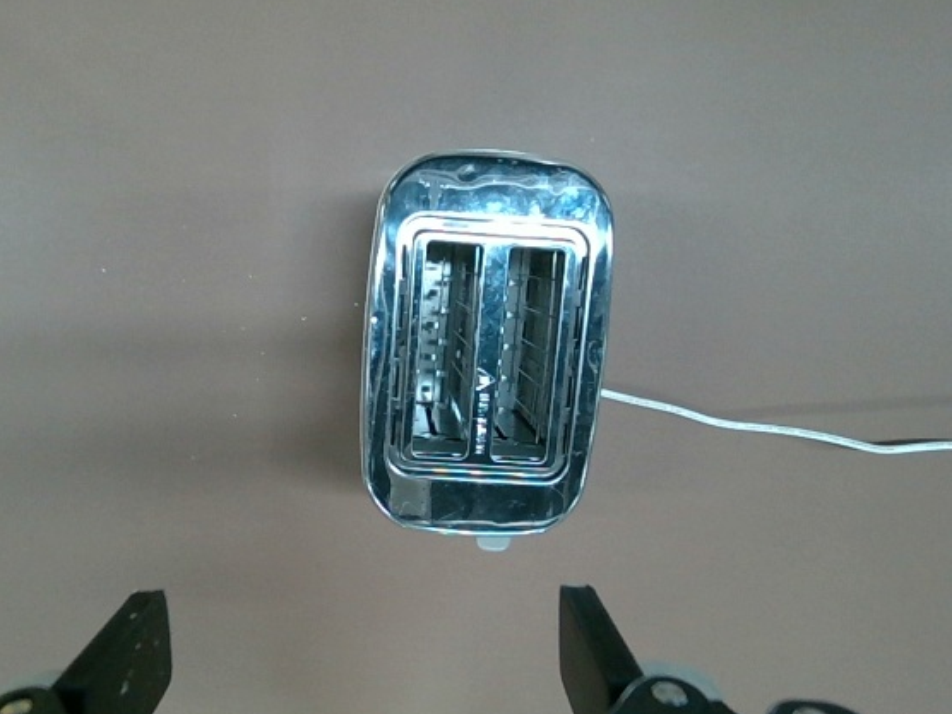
Operator: Looking at the image, does the toaster at (487,367) sit to the right of the end effector? Return a boolean.
Robot: true
Operator: Would the gripper still be short of the toaster at (487,367) after advancing 45 centimetres in the direction it points? Return a boolean.
Robot: false
